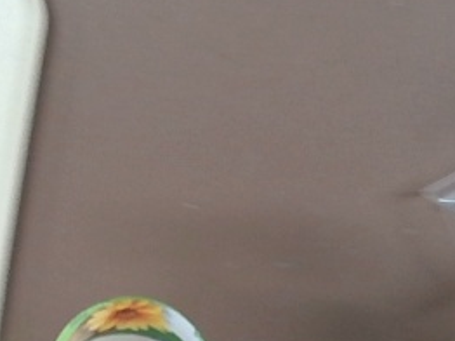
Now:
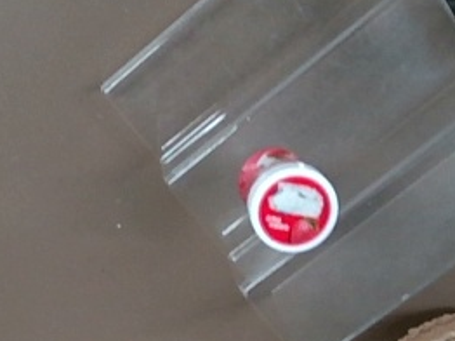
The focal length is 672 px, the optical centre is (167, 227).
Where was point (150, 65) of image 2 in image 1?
out of view
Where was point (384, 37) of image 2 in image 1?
out of view
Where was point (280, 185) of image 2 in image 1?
out of view
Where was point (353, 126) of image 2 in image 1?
out of view
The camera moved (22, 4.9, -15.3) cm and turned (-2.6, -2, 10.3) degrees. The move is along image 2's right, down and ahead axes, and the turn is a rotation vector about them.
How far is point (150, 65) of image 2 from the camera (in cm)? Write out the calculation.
In image 1: out of view, so can't triangulate
Depth ≈ 55.5 cm
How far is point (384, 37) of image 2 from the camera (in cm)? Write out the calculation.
In image 1: out of view, so can't triangulate
Depth ≈ 53.6 cm
